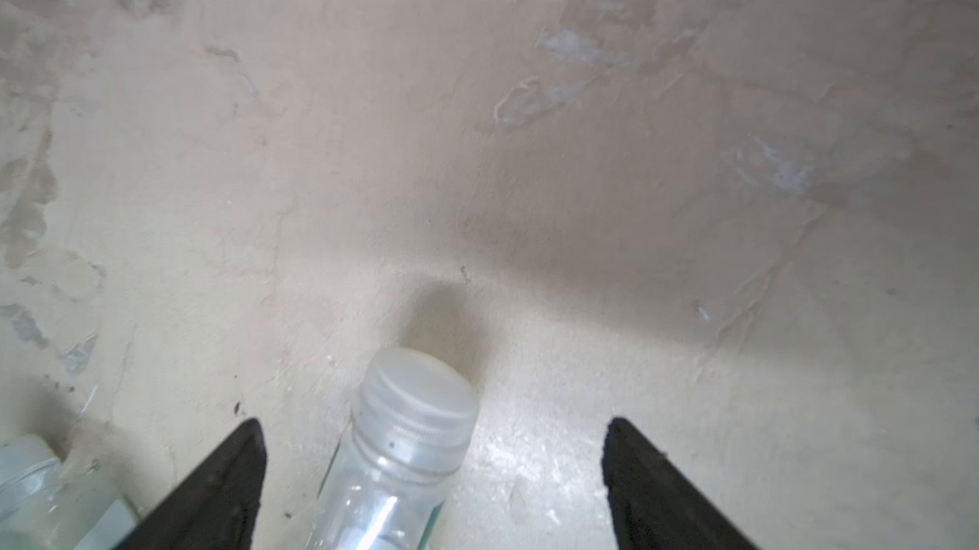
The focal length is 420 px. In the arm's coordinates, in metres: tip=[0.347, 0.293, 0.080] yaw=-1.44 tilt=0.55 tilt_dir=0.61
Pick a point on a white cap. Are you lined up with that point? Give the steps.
White cap: at (414, 412)
Where the gripper would land: (477, 365)
Offset right in the picture ~ -0.012 m
Offset up in the picture ~ -0.002 m
Picture right, in the arm's axes = (cos(yaw), sin(yaw)) = (cos(-1.44), sin(-1.44)) = (0.130, -0.991)
Picture up, in the arm's axes = (-sin(yaw), cos(yaw)) = (0.991, 0.130)
Move = offset right * picture right + offset up * picture up = -0.012 * (0.130, -0.991) + (-0.002) * (0.991, 0.130) = (-0.004, 0.012) m
Goal = tip + move = (0.347, 0.293) + (-0.004, 0.012) = (0.343, 0.305) m
Length of the move = sqrt((-0.004)**2 + 0.012**2) = 0.013 m
Lined up (within 0.02 m)? 0.013 < 0.02, so yes
